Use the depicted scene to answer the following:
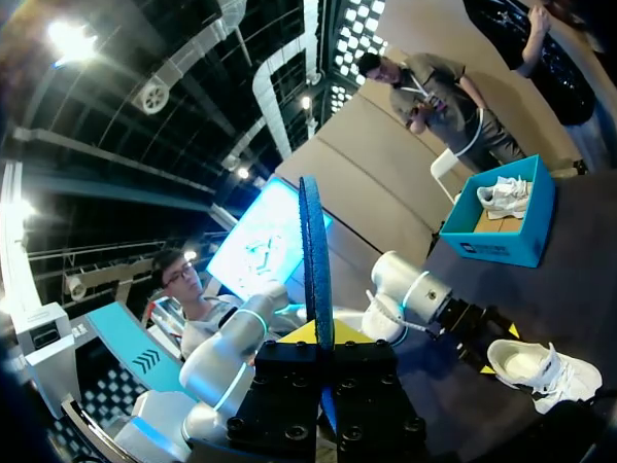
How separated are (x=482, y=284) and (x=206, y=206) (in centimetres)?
661.3

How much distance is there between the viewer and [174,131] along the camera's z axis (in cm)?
381.1

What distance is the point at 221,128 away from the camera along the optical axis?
4784 millimetres

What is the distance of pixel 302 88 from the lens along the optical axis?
17.557 ft

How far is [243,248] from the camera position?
181.5cm

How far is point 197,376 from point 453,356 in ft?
2.019

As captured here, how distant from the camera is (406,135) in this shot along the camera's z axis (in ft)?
7.149

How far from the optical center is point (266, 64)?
377.0 centimetres

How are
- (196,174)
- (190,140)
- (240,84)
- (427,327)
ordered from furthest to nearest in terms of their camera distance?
(196,174) → (190,140) → (240,84) → (427,327)

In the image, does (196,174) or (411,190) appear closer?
(411,190)

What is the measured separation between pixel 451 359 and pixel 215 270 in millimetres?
1818

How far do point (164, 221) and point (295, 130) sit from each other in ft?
16.214

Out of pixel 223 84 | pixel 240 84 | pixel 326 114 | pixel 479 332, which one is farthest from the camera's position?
pixel 326 114

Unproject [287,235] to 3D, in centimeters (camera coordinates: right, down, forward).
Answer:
(-17.6, 3.0, 185.5)

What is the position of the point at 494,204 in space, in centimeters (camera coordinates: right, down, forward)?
(61.7, -10.1, 52.3)

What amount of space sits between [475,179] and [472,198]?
7.7 centimetres

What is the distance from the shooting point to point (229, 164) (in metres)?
5.876

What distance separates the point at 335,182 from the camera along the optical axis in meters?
2.078

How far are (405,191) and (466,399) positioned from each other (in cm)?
218.1

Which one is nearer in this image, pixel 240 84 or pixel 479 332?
pixel 479 332

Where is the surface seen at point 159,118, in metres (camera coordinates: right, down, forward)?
(-3.115, -2.324, 3.223)

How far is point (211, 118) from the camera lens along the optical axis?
14.090 ft

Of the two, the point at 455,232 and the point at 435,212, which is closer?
the point at 455,232
